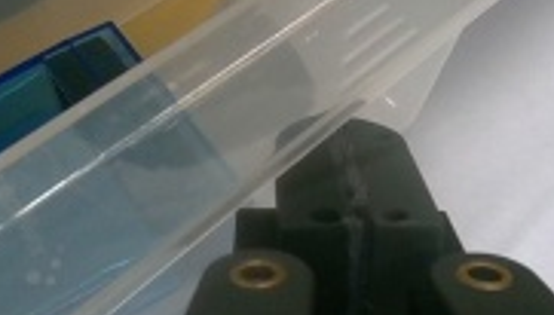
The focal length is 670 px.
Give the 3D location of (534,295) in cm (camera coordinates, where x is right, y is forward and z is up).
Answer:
(3.0, 7.6, -1.6)

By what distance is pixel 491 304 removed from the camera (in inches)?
2.94

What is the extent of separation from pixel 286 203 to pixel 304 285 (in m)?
0.021

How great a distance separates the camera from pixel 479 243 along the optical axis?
17.3 cm

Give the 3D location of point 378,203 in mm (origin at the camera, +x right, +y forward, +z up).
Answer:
(15, 96, -7)

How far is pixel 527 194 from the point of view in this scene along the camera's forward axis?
7.18 inches

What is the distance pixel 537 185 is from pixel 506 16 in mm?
64

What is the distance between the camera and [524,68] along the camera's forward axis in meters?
0.208

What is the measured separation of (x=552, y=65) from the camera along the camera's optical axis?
0.689 ft

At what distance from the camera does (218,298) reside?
77 mm

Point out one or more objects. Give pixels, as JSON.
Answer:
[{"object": "clear plastic drawer", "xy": [99, 142]}]

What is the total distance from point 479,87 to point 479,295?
0.136 m

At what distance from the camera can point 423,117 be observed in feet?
0.637

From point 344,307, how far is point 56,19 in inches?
4.76

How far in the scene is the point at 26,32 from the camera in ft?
0.567
